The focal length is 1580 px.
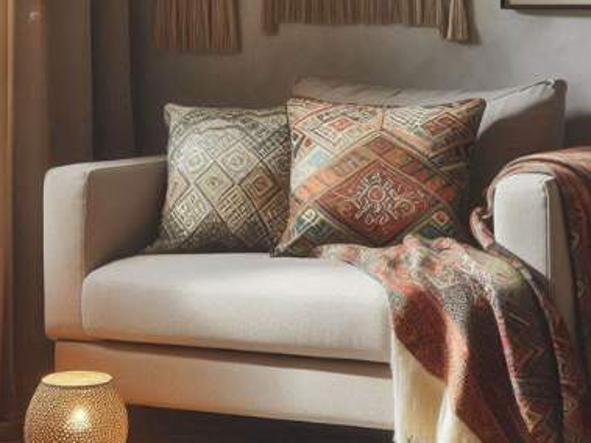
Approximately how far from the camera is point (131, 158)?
4164 mm

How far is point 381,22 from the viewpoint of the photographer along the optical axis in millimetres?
4027

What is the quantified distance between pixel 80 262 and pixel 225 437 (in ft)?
2.01

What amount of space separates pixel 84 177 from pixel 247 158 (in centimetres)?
39

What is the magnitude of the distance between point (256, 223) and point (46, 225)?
48 centimetres

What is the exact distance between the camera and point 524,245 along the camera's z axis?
3128mm

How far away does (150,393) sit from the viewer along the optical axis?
3.42m

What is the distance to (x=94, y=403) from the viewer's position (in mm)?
3264

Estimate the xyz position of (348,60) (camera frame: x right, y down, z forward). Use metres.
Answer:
(0.14, -0.42, 4.09)

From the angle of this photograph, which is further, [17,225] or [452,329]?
[17,225]

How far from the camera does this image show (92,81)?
4.23m

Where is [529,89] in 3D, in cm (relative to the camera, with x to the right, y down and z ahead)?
(54, -31, 365)

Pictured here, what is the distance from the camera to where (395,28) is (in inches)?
158

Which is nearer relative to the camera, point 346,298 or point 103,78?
point 346,298

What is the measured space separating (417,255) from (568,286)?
327 mm

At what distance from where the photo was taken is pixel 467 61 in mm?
3927

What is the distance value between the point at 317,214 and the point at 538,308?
2.11 ft

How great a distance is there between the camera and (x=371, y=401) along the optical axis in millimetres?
3182

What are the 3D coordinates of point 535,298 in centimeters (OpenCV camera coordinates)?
(47, 15, 309)

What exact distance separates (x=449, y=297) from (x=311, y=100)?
2.88 ft

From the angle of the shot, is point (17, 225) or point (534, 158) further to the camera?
point (17, 225)
